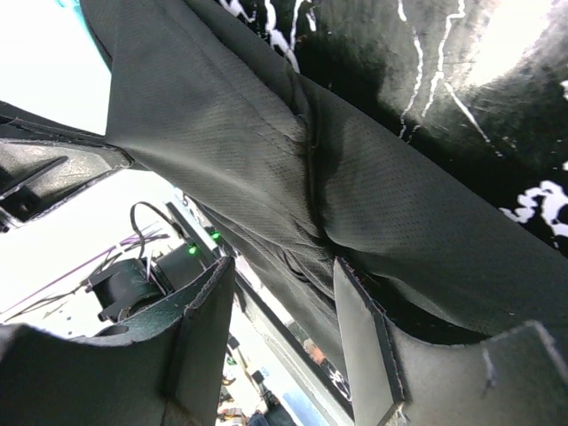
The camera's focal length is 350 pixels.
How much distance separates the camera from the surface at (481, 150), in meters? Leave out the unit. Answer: 0.09
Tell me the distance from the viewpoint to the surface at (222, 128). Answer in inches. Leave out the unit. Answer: 6
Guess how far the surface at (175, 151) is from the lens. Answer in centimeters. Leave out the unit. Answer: 18
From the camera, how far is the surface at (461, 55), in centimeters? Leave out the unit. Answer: 8
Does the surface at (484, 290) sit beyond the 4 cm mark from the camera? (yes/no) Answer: Yes
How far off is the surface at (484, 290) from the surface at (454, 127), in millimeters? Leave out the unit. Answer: 44
